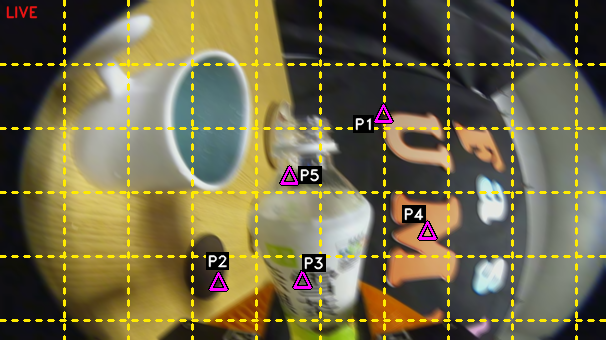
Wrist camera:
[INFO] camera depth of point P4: 57.6 centimeters
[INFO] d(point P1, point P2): 85.5 centimeters
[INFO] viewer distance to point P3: 7.7 centimeters
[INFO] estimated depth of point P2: 21.0 centimeters
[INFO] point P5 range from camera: 8.7 centimeters
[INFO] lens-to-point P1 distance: 79.4 centimeters
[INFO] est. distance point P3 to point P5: 5.3 centimeters
